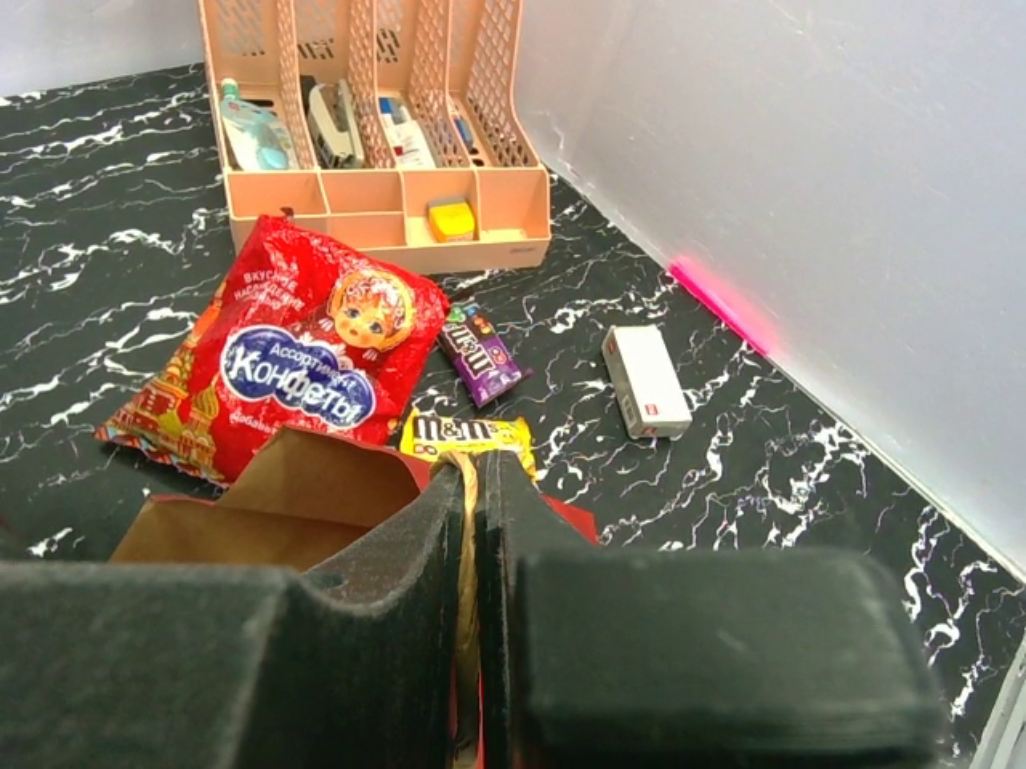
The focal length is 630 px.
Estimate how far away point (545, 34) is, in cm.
78.2
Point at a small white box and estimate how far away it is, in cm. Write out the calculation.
Position in the image: (653, 407)
Edges: (628, 327), (663, 437)
Apparent size = sqrt((663 - 628)^2 + (437 - 327)^2) = 115 px
True size: about 12.0 cm
Distance from the camera = focal length * true size / apparent size = 630 * 12.0 / 115 = 65.7 cm
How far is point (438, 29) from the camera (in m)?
0.713
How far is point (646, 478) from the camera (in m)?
0.596
